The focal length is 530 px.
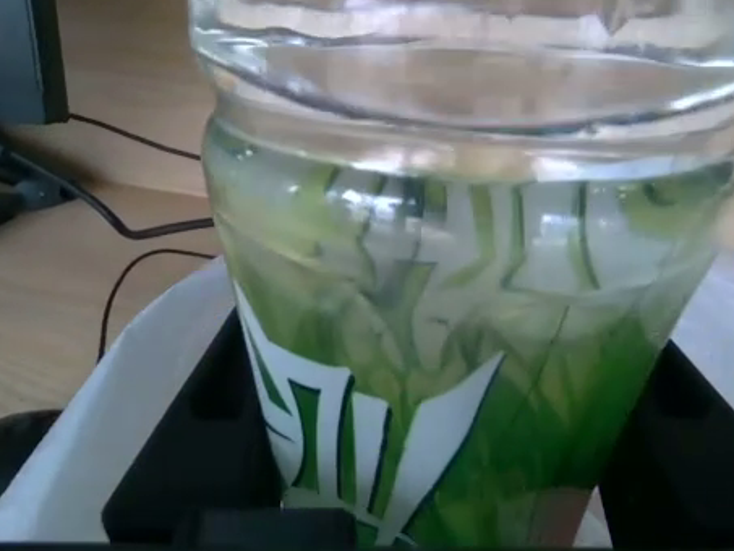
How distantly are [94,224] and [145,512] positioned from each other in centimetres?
38.2

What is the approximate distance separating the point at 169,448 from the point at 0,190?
44.6 cm

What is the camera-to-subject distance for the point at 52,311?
308 millimetres

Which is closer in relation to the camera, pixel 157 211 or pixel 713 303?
pixel 713 303

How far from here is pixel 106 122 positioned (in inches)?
17.14

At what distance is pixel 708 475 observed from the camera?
68 mm

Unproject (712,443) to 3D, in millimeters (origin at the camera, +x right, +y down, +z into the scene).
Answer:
(50, 24, 74)

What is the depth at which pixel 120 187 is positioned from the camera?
453mm

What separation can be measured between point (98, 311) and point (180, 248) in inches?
2.98

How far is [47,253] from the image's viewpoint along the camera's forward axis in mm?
365

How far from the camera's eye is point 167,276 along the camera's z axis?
1.105 ft

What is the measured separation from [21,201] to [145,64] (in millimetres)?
141

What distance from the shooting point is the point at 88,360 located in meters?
0.271

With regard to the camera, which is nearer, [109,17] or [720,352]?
[720,352]

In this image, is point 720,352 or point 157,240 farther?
point 157,240

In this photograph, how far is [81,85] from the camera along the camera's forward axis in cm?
42.4

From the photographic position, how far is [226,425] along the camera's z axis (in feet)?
0.262

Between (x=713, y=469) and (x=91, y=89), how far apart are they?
0.472 meters

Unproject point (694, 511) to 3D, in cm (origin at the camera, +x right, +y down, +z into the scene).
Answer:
(4.1, 2.9, 6.4)

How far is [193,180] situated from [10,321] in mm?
178

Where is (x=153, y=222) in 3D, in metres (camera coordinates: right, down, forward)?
(-0.160, -0.039, 0.405)
